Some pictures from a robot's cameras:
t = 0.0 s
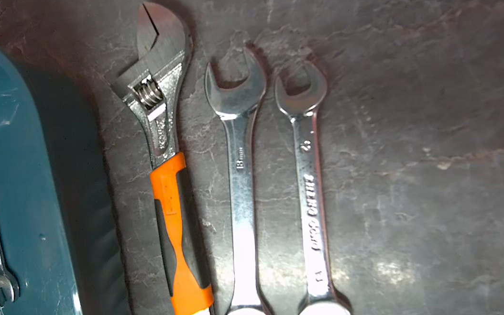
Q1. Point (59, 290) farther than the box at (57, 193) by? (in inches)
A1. 3.2 inches

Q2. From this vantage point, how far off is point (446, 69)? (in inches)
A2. 7.0 inches

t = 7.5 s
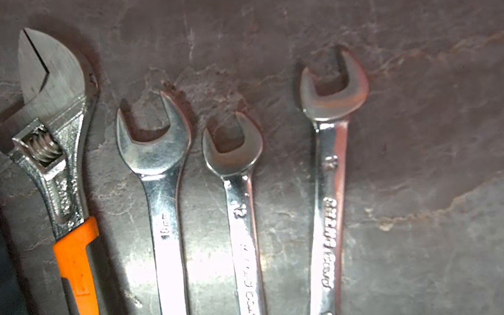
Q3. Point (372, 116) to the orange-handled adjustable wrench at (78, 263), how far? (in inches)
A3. 5.7 inches

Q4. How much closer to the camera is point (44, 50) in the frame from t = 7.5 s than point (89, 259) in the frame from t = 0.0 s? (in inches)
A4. 1.5 inches

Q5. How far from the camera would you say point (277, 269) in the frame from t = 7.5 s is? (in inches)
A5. 6.3 inches

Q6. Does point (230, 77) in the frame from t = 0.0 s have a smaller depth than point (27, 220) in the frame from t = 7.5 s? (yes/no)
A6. no

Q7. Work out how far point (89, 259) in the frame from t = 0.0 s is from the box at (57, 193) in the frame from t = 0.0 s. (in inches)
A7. 1.7 inches

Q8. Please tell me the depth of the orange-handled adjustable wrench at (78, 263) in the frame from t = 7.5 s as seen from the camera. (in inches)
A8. 5.5 inches

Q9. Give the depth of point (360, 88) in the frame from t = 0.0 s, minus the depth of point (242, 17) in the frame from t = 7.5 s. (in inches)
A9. 1.7 inches

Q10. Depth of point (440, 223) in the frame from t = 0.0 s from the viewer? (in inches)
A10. 7.3 inches

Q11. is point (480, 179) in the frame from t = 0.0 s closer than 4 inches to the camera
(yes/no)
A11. no

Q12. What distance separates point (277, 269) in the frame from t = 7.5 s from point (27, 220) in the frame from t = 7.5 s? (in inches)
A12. 5.2 inches

